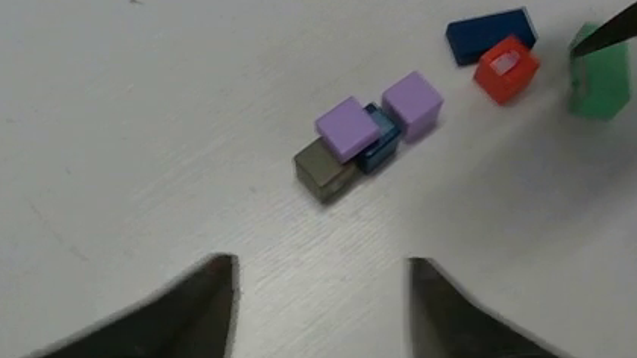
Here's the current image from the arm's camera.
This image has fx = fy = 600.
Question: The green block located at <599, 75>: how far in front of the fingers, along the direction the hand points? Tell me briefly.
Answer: Around 24.1 centimetres to go.

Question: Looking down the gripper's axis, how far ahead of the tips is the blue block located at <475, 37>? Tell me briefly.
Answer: Around 28.3 centimetres to go.

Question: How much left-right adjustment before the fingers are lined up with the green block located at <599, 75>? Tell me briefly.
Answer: For the green block located at <599, 75>: 17.9 centimetres right.

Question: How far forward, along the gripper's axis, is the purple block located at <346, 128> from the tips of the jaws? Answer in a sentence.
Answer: That'd be 18.8 centimetres.

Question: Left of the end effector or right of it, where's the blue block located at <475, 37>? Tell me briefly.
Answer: Easy: right.

